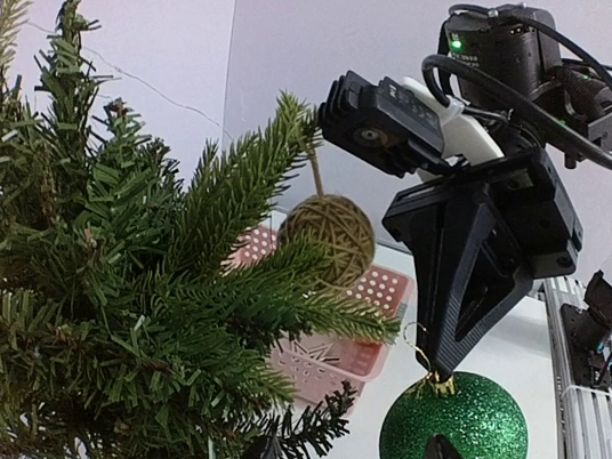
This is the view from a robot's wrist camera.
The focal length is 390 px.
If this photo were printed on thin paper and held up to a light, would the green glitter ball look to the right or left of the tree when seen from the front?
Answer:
right
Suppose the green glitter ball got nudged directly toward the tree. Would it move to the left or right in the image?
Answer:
left
